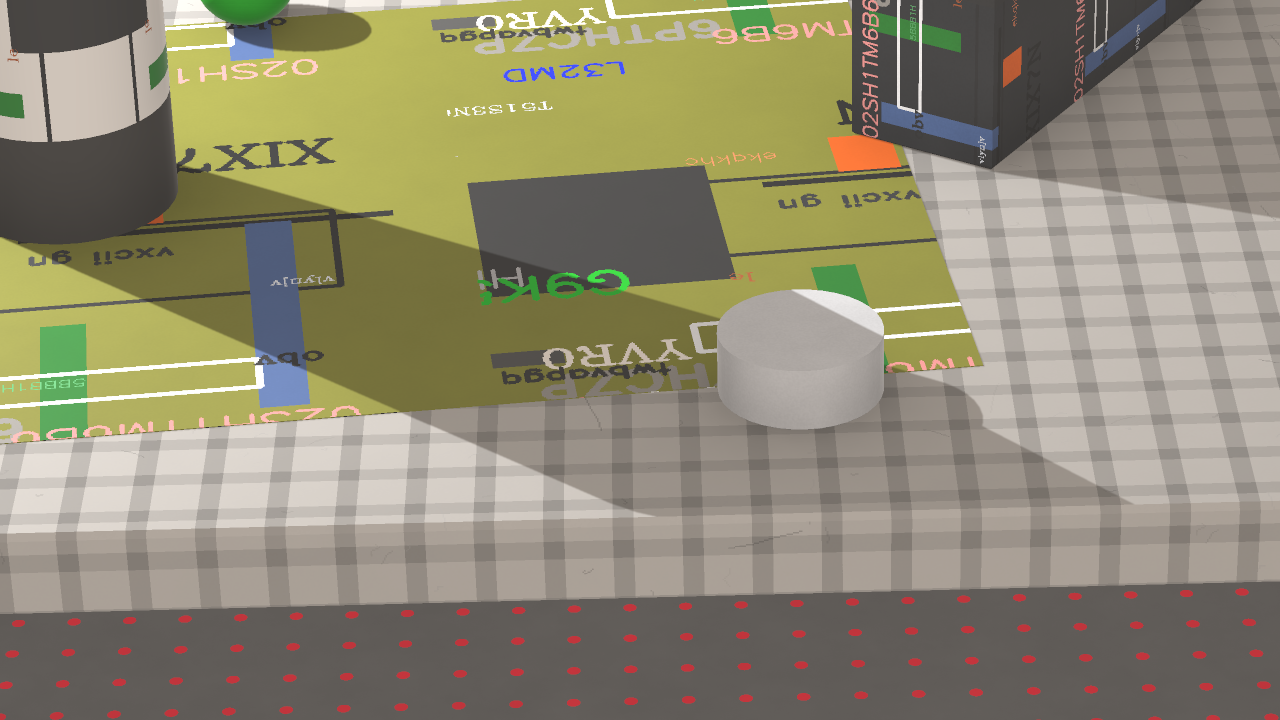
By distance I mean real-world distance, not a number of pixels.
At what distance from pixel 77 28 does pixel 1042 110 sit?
1.146ft

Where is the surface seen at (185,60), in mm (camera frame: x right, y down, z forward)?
(-171, -113, 1682)

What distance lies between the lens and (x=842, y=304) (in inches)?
57.45

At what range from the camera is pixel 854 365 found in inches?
56.20

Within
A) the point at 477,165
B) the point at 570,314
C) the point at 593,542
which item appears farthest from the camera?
the point at 477,165

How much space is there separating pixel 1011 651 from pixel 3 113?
1460 mm

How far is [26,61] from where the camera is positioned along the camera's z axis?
1521 mm

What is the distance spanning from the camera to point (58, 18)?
1514 millimetres

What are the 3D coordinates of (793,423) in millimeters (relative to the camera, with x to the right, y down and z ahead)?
(49, 20, 1432)

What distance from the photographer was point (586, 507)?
1.395 metres

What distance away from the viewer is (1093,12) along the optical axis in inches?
63.96

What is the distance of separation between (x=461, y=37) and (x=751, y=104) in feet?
0.411

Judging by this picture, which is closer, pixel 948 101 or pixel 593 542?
pixel 593 542

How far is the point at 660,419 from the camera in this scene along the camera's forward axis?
4.729 feet

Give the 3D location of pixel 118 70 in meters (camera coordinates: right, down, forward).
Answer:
(-0.179, -0.099, 1.533)

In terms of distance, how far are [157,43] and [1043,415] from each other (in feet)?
1.122

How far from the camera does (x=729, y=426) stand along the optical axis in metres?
1.436

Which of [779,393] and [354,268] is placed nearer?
[779,393]

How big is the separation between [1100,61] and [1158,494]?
0.290 meters

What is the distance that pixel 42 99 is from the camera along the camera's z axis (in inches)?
60.16

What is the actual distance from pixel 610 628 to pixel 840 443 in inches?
59.54

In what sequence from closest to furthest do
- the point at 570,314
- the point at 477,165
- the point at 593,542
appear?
the point at 593,542, the point at 570,314, the point at 477,165
